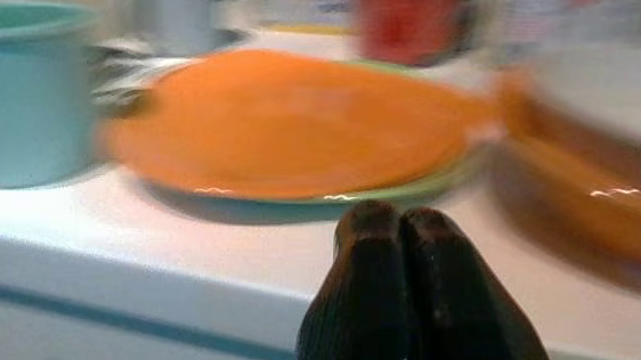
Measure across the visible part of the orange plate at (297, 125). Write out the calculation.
True span: about 20.5 cm
Edges: (127, 117), (471, 135)
Span in the image = sqrt((471 - 127)^2 + (135 - 117)^2) = 344 px
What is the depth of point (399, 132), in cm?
29.4
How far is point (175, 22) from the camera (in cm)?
43.7
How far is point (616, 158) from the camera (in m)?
0.166
